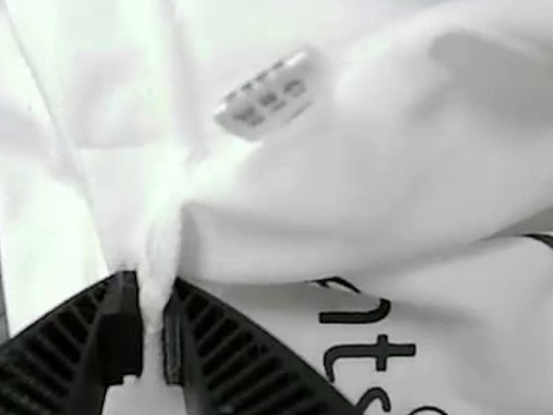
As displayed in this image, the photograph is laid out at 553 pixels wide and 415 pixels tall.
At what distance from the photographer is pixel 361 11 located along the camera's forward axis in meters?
0.13

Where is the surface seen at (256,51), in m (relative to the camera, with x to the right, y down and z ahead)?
(-0.004, -0.029, 0.131)

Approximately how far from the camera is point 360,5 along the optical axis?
0.442ft

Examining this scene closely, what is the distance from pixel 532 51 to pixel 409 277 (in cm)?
4.7

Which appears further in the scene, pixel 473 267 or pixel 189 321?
pixel 473 267

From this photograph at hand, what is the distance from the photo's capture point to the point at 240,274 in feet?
0.45

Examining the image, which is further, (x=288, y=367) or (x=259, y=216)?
(x=259, y=216)

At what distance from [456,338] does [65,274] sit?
3.07 inches

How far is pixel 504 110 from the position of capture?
0.14m

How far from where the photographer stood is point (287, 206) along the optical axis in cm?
13.2

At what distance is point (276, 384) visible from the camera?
101mm

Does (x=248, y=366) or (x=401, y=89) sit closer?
(x=248, y=366)

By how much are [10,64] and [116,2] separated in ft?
0.08

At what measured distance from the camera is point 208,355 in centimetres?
10.8

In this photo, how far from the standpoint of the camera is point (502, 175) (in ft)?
0.46

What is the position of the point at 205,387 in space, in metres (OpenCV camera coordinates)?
(-0.010, 0.026, 0.101)

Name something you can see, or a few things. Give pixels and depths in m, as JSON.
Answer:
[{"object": "white shirt", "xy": [349, 171], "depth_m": 0.132}]

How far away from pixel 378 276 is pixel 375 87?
3.8cm
